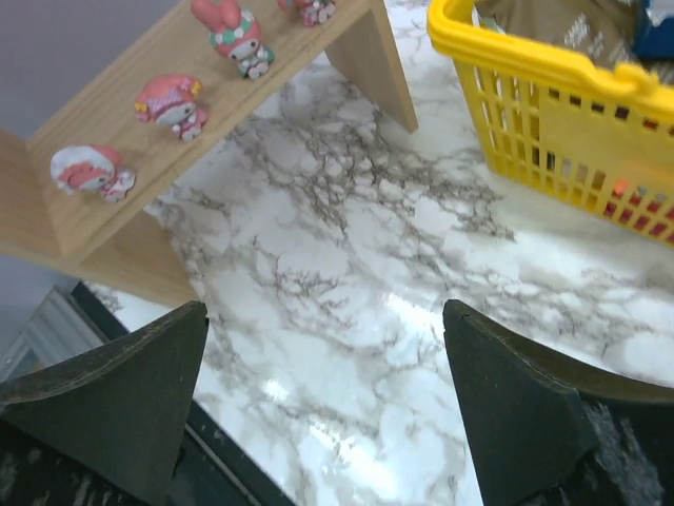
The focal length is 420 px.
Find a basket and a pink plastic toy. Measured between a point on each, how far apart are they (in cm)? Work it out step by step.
Basket: pixel (581, 132), depth ≈ 31.5 cm
Pink plastic toy: pixel (87, 168), depth ≈ 34.8 cm
Difference in the image plane ≈ 40.1 cm
Depth difference = 34.8 − 31.5 = 3.3 cm
Total distance = √(difference in the image plane² + depth difference²) = √(40.1² + 3.3²) = 40.2 cm
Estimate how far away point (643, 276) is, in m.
0.410
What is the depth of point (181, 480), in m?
0.504
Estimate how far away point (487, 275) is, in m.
0.462
